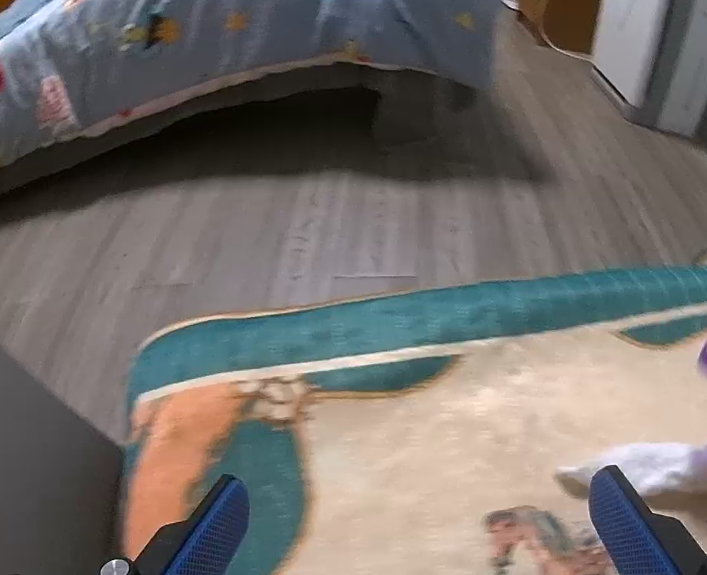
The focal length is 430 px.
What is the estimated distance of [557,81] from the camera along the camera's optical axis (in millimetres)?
1117

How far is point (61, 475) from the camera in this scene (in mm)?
287

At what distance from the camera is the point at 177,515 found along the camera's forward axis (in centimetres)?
20.2

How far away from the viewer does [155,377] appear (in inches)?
10.38

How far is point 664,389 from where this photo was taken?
0.709ft

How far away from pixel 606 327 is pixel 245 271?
1.745 feet

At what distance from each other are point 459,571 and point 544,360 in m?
0.133

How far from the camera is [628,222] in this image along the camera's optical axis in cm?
66.6

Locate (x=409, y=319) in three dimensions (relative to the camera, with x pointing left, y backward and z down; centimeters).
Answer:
(-3.3, -26.0, 1.9)

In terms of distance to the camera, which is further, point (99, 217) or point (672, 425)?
point (99, 217)

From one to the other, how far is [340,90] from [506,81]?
1.533ft

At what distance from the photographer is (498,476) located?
0.203 m

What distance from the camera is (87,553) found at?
0.949 ft

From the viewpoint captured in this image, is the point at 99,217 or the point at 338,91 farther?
the point at 338,91

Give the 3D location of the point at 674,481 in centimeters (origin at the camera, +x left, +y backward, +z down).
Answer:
(-16.8, -16.5, 9.8)

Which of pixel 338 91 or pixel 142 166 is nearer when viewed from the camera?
pixel 142 166

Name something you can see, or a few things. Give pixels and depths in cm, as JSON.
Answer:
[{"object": "bed", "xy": [195, 32], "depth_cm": 68.5}, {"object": "cushion", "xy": [392, 496], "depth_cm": 20.4}, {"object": "crumpled white tissue", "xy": [667, 465], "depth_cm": 17.1}]

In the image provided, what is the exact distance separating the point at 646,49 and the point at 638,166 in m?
0.357
